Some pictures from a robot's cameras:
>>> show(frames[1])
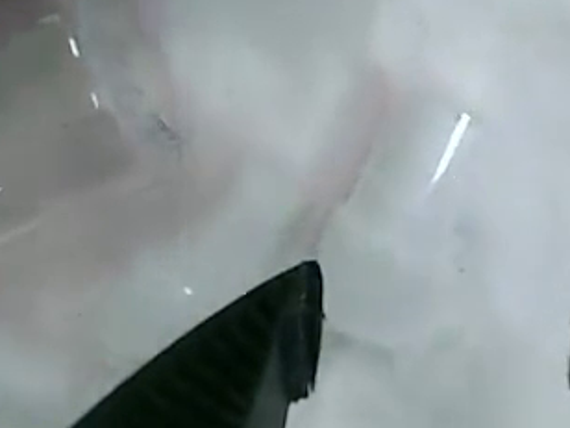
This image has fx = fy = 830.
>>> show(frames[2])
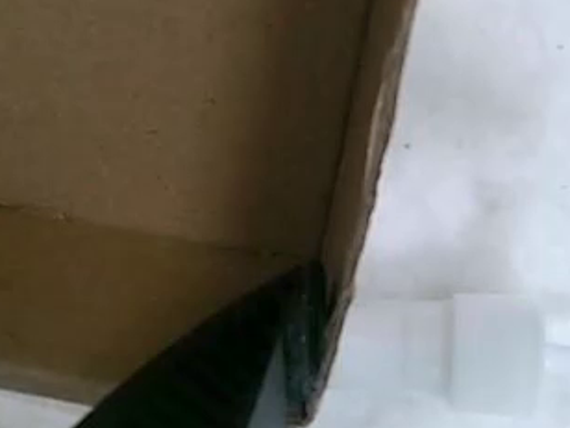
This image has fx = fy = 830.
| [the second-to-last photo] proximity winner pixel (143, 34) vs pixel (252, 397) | pixel (252, 397) |
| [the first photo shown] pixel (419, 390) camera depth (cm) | 17 |
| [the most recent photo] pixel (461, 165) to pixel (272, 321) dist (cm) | 5 |
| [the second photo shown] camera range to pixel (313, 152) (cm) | 15 |
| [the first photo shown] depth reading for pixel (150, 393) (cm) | 11 |
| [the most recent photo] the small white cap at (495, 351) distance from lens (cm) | 17 |
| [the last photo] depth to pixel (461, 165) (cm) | 16 |
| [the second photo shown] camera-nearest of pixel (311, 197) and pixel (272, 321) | pixel (272, 321) |
